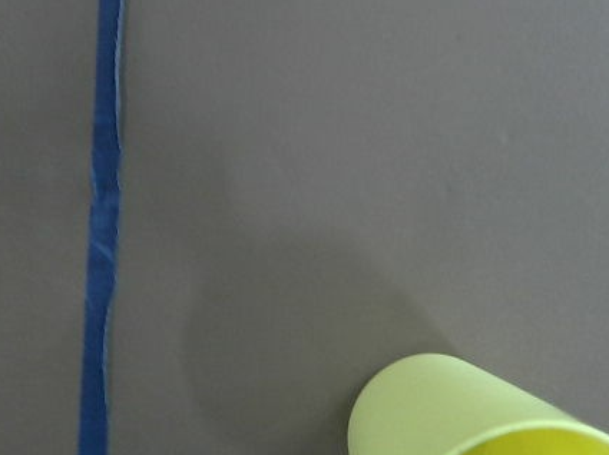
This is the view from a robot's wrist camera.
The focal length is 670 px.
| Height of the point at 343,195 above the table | 0 mm |
